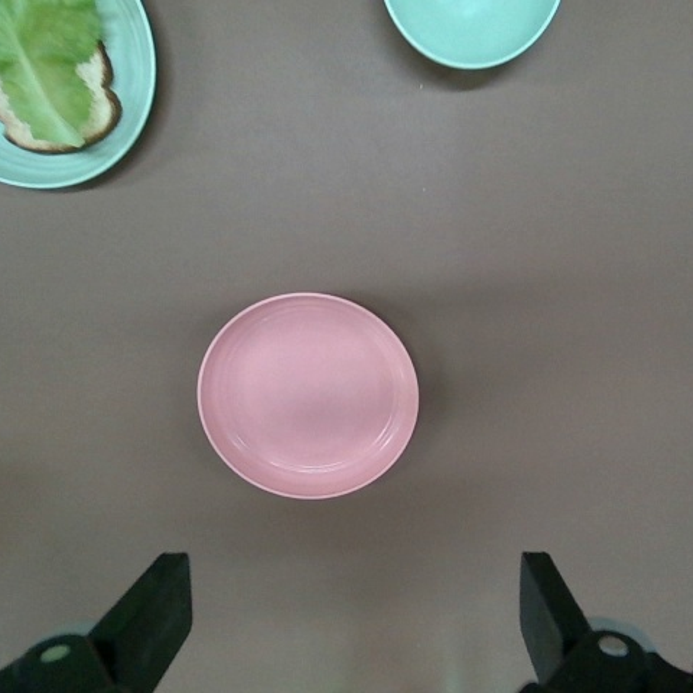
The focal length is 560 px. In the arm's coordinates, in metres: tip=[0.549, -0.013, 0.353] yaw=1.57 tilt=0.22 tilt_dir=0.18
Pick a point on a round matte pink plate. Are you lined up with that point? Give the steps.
Round matte pink plate: at (308, 394)
Going straight down, the gripper lands at: (364, 307)
Error right in the image ~ -0.056 m
Error up in the image ~ -0.088 m
Image right, in the arm's axes = (cos(yaw), sin(yaw)) = (cos(1.57), sin(1.57)) = (0.001, 1.000)
Image up, in the arm's axes = (-sin(yaw), cos(yaw)) = (-1.000, 0.001)
Move = error right * image right + error up * image up = -0.056 * (0.001, 1.000) + (-0.088) * (-1.000, 0.001) = (0.088, -0.056) m
Goal = tip + move = (0.549, -0.013) + (0.088, -0.056) = (0.637, -0.069) m
Distance to move = sqrt(0.088**2 + (-0.056)**2) = 0.104 m
Lined up (within 0.02 m)? 0.104 >= 0.02, so no
